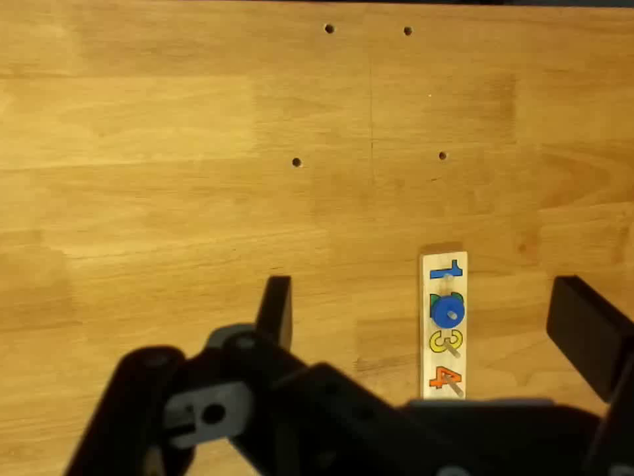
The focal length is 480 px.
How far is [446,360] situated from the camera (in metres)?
0.555

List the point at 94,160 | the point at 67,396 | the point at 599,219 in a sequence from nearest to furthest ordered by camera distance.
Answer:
the point at 94,160
the point at 67,396
the point at 599,219

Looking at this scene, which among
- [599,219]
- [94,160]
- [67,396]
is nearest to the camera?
[94,160]

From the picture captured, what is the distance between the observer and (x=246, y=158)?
480 millimetres

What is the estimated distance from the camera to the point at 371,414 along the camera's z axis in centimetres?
8.3

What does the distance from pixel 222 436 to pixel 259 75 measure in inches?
16.04

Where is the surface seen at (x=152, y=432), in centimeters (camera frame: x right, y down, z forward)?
(-2.9, 3.4, 8.7)

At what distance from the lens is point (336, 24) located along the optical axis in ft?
1.544

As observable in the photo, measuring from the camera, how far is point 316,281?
0.515 metres

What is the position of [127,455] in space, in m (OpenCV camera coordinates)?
(-0.031, 0.036, 0.080)

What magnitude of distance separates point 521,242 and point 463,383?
0.179 metres

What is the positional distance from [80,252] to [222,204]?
14.0 centimetres

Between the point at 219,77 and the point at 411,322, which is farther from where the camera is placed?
the point at 411,322

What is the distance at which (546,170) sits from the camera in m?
0.536

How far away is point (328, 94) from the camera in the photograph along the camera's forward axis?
0.481 meters

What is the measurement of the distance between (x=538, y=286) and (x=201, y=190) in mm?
397

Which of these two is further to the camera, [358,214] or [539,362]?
[539,362]

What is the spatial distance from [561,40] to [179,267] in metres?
0.467

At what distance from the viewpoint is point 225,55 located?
0.459 meters

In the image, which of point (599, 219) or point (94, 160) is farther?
point (599, 219)

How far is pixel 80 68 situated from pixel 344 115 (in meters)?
0.244

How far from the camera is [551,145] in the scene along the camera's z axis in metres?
0.532

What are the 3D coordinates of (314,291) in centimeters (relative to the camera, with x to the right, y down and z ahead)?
(-0.2, 5.7, 51.7)
